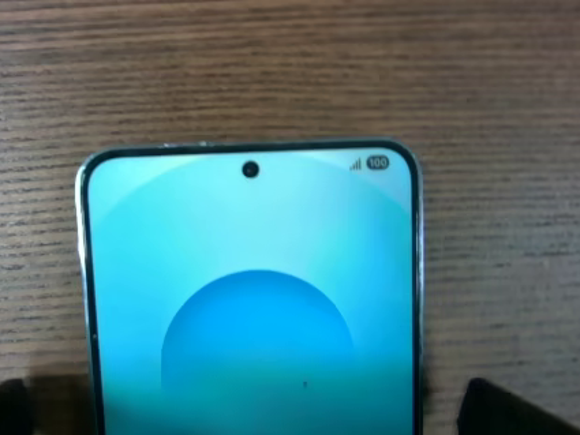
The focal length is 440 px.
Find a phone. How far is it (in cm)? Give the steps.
Location: (250, 240)
Edge pixels: (86, 322), (421, 313)
Apparent size = √((421 − 86)² + (322 − 313)²) = 335 px
Physical size ≈ 7.5 cm
Distance from the camera = focal length × physical size / apparent size = 440 × 7.5 / 335 = 9.9 cm
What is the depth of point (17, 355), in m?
0.103
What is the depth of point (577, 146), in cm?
10.9
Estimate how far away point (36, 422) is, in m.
0.104
